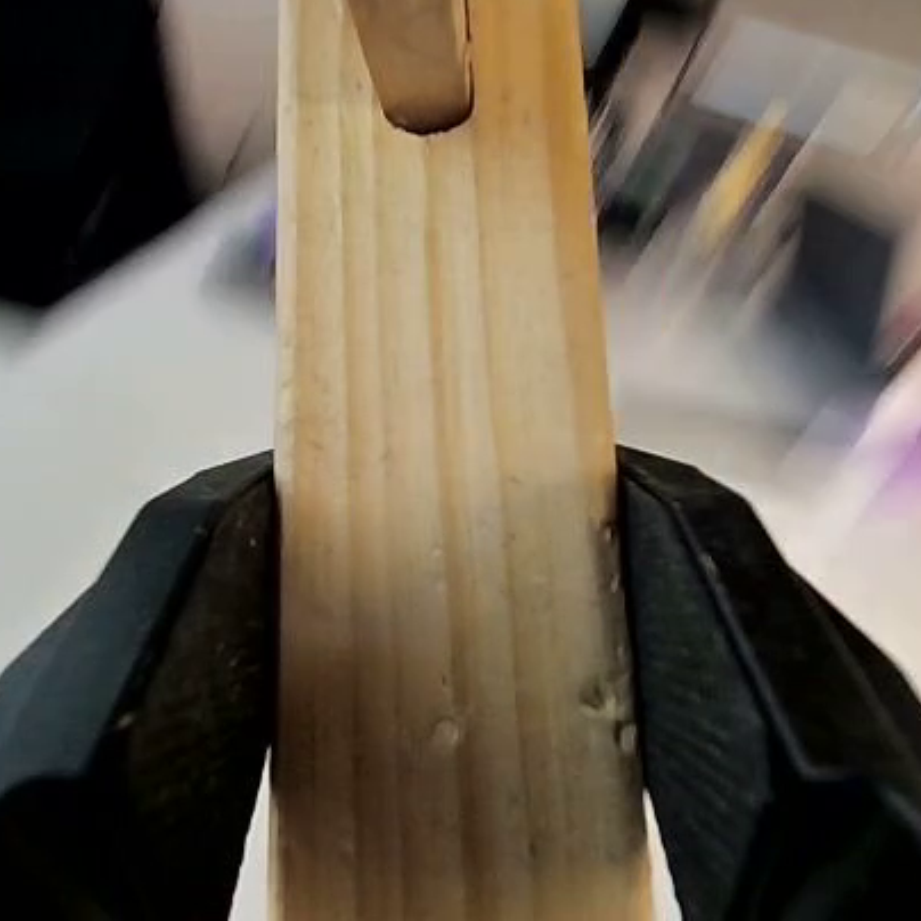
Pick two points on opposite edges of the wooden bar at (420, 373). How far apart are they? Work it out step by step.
Real size ~ 4.1 cm
Edge pixels: (281, 373), (605, 373)
Apparent size = 605 - 281 = 324 px
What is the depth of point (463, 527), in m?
0.082
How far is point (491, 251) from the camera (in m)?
0.090
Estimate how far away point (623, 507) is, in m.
0.084
